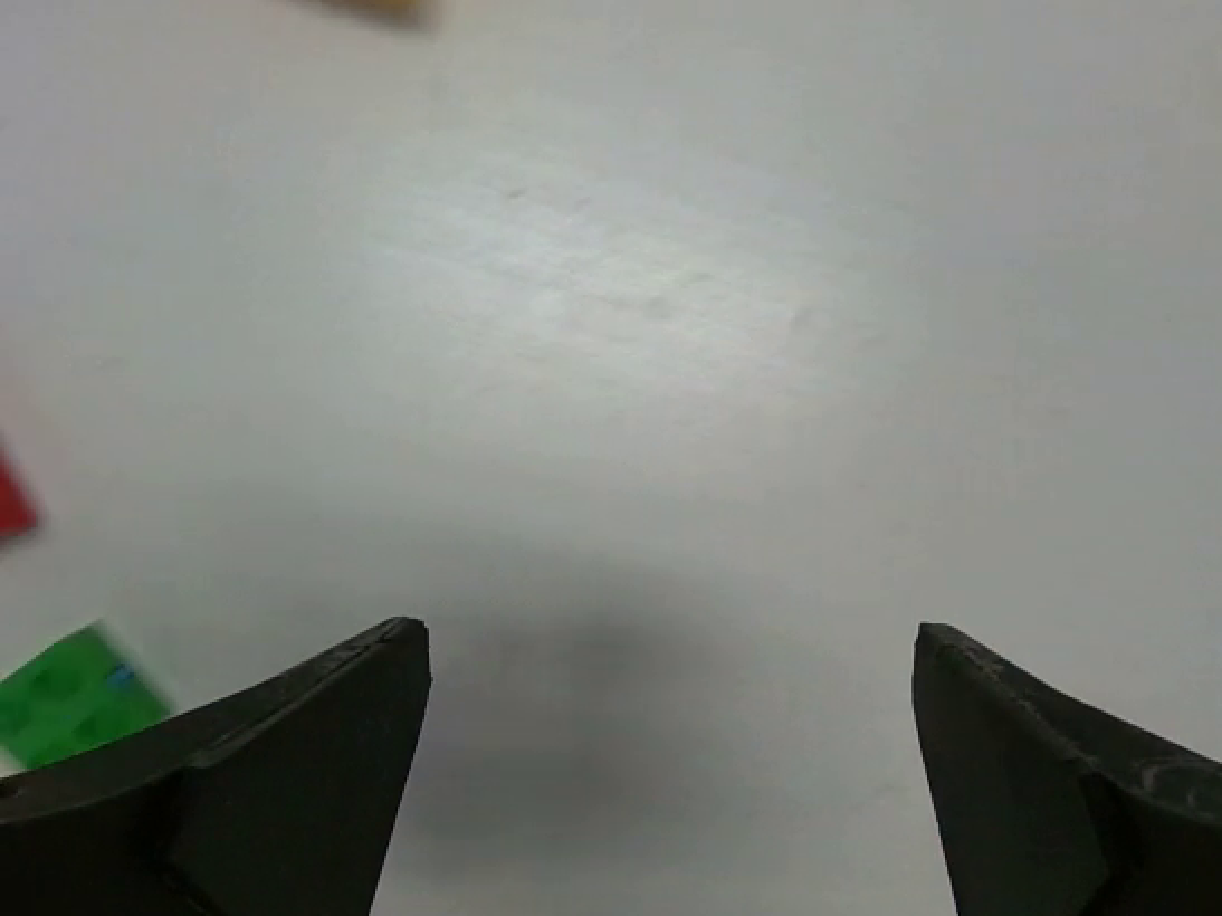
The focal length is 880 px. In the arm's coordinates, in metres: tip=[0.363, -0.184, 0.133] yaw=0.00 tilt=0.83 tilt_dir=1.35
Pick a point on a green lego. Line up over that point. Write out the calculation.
Green lego: at (77, 698)
Going straight down, the gripper lands at: (591, 567)
Error right in the image ≈ -0.143 m
Error up in the image ≈ -0.033 m
Image right, in the arm's axes = (cos(yaw), sin(yaw)) = (cos(0.00), sin(0.00)) = (1.000, 0.000)
Image up, in the arm's axes = (-sin(yaw), cos(yaw)) = (0.000, 1.000)
Move = error right × image right + error up × image up = -0.143 × (1.000, 0.000) + (-0.033) × (0.000, 1.000) = (-0.143, -0.033) m
New position = tip + move = (0.363, -0.184) + (-0.143, -0.033) = (0.220, -0.217) m
Distance to move = √((-0.143)² + (-0.033)²) = 0.147 m
Lined up already (within 0.02 m)? 0.147 ≥ 0.02, so no
